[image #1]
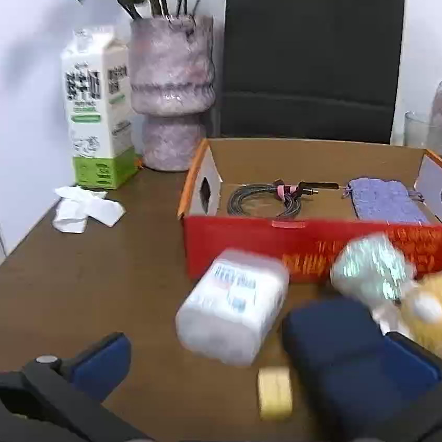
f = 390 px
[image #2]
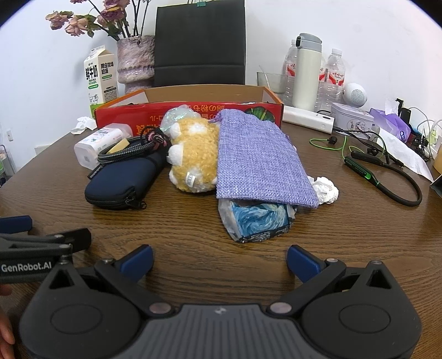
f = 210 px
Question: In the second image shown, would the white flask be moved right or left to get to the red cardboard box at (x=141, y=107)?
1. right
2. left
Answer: 2.

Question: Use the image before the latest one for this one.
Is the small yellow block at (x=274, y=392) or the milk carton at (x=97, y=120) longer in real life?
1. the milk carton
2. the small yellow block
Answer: 1.

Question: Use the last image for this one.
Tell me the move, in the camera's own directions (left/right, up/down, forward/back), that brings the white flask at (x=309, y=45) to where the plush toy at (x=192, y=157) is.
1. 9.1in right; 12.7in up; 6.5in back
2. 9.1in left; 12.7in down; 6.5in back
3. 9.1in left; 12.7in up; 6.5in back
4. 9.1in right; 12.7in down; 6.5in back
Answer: 2.

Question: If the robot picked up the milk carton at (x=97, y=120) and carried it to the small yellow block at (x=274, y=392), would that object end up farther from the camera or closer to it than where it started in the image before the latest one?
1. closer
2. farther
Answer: 1.

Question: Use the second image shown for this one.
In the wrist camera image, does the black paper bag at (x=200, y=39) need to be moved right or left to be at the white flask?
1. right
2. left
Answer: 1.

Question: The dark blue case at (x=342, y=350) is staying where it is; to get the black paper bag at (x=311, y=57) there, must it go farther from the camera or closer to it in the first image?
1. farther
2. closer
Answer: 2.

